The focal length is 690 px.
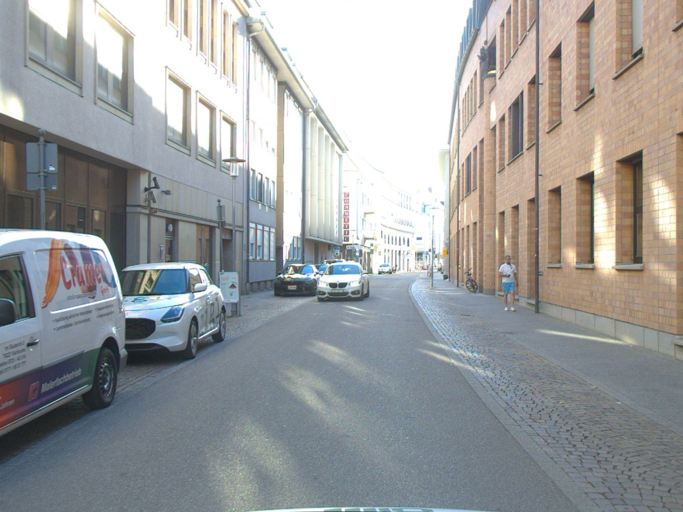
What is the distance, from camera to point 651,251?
1249cm

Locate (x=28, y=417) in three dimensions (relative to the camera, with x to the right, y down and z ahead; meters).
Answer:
(-2.49, 1.23, 5.48)

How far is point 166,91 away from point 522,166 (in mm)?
12241

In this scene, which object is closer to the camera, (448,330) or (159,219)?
(448,330)

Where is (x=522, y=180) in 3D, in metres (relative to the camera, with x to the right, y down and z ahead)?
(6.37, -2.52, 24.20)

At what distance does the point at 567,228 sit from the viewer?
717 inches

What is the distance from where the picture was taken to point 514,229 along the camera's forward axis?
86.0ft

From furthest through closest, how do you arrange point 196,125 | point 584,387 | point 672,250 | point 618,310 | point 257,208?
point 257,208 > point 196,125 > point 618,310 > point 672,250 > point 584,387

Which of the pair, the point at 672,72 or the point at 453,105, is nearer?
the point at 672,72

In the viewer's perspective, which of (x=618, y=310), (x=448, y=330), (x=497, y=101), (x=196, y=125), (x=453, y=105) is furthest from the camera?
(x=453, y=105)

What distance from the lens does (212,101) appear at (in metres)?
25.6

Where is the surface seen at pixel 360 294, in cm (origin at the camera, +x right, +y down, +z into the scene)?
(74, 140, 2622)

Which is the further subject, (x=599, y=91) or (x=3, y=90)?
(x=599, y=91)

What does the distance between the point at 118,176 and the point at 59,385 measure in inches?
518

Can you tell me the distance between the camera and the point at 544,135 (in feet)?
68.8

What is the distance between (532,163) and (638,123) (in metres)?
9.71

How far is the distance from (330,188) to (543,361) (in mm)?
51944

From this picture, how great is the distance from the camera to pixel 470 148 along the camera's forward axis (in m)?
37.8

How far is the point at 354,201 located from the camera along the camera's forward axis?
79.9 m

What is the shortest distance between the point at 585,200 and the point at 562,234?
10.4 feet

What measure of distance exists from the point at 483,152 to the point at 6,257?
102ft

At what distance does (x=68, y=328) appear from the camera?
632 centimetres

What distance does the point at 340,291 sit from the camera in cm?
2591
